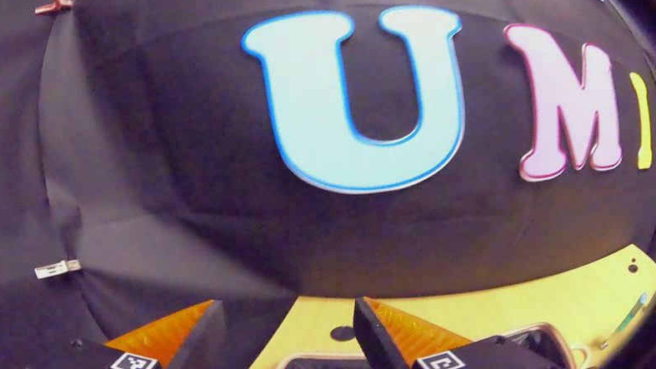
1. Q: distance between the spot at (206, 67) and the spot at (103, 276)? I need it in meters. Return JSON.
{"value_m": 0.469}
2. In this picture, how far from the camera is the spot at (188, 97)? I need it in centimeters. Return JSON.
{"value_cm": 38.1}
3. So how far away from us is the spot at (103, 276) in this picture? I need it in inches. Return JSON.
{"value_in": 13.1}
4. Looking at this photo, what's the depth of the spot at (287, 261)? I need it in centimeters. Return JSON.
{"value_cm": 49.9}
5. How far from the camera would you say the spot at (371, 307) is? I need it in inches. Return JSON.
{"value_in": 5.0}
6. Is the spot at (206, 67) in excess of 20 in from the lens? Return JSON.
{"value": false}
